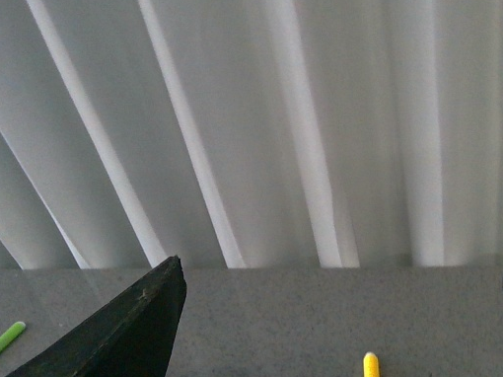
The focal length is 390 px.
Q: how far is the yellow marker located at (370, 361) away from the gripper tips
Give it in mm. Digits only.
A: 371
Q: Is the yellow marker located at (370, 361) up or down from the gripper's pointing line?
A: down
